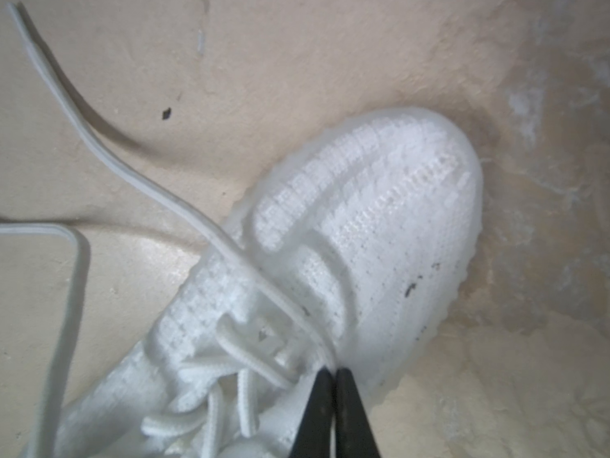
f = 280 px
the spot at pixel (583, 219) z-depth (millimeters)	105
farther from viewpoint the spot at pixel (175, 72) vs the spot at pixel (305, 296)	spot at pixel (175, 72)
the spot at pixel (10, 138) distance from lens (millimeters)	145
the spot at pixel (242, 164) depth estimate (millimeters)	127
the spot at pixel (152, 342) depth (millimeters)	97
depth of the spot at pixel (497, 284) (millimeters)	114
the spot at pixel (242, 164) / the spot at pixel (583, 219) distance (millimeters)	149
